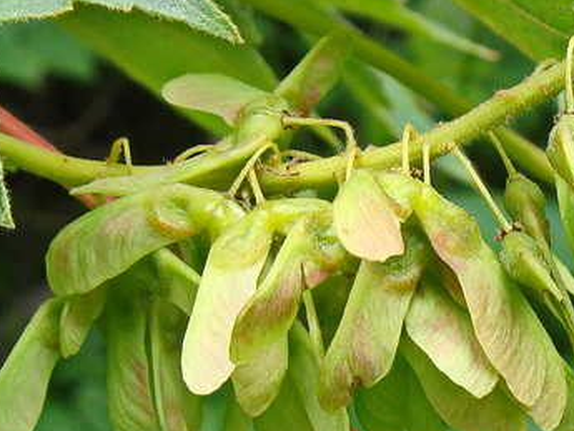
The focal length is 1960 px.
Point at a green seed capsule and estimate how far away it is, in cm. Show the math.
Pixel: (498, 312)
Edges: (430, 192), (558, 421)
Apparent size = sqrt((558 - 430)^2 + (421 - 192)^2) = 262 px
Physical size: about 2.6 cm
Depth = focal length * physical size / apparent size = 1960 * 2.6 / 262 = 19.5 cm
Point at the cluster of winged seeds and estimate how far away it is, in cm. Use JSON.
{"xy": [351, 298], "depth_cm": 19.5}
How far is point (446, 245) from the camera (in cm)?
19.6
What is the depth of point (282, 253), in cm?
19.6
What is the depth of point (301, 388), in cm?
20.1
